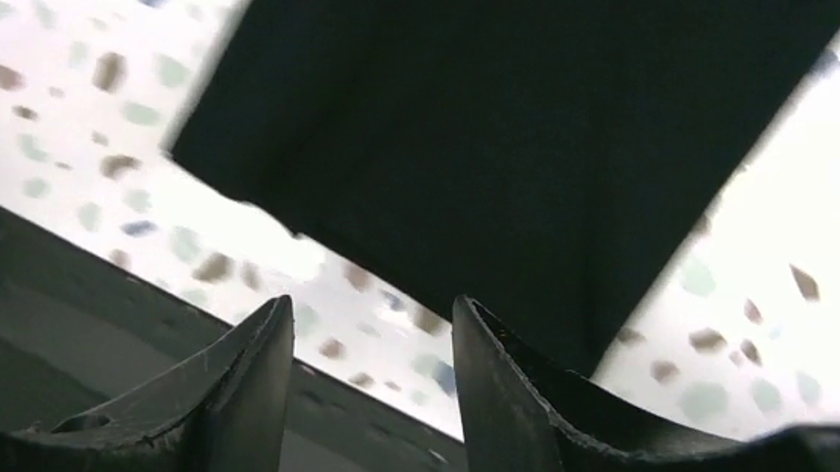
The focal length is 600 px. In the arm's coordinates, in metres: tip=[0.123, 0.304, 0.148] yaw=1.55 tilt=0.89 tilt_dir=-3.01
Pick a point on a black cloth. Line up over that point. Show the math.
Black cloth: at (492, 83)
Where the gripper would land: (427, 279)
Offset right in the image ≈ 0.030 m
Offset up in the image ≈ 0.089 m
Image right, in the arm's axes = (cos(yaw), sin(yaw)) = (cos(1.55), sin(1.55)) = (0.021, 1.000)
Image up, in the arm's axes = (-sin(yaw), cos(yaw)) = (-1.000, 0.021)
Move = offset right × image right + offset up × image up = 0.030 × (0.021, 1.000) + 0.089 × (-1.000, 0.021) = (-0.088, 0.032) m
Goal = tip + move = (0.123, 0.304) + (-0.088, 0.032) = (0.035, 0.336) m
Length of the move = √((-0.088)² + 0.032²) = 0.094 m
Already lined up (within 0.02 m)? 0.094 ≥ 0.02, so no
